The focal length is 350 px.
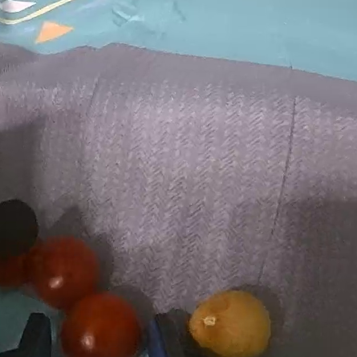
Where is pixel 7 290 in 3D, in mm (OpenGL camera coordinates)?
(-72, -47, -131)

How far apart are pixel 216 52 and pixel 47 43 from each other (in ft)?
0.41

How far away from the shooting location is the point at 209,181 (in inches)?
5.58

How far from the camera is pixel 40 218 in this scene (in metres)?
0.15

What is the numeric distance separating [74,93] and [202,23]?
0.407ft

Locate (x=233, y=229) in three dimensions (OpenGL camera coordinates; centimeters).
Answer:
(2.2, -1.9, -13.6)

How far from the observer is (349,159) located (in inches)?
5.31

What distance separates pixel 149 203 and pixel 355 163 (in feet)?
0.29

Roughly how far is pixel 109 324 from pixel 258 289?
0.187ft

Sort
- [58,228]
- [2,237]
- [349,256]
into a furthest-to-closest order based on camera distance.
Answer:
[58,228] → [349,256] → [2,237]

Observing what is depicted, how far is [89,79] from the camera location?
0.533ft

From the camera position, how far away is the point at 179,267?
133 mm

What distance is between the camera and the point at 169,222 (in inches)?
5.51

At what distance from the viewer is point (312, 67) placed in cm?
19.5

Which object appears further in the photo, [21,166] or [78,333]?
[21,166]

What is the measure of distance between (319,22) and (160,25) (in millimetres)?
120

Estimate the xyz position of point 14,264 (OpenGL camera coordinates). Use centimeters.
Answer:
(-6.2, -3.2, -12.0)

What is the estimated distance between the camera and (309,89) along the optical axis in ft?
0.51

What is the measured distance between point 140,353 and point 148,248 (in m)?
0.04

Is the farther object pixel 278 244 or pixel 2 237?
pixel 278 244

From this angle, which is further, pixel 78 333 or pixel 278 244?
pixel 278 244

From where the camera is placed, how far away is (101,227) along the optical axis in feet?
0.47

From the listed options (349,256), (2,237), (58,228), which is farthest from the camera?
(58,228)
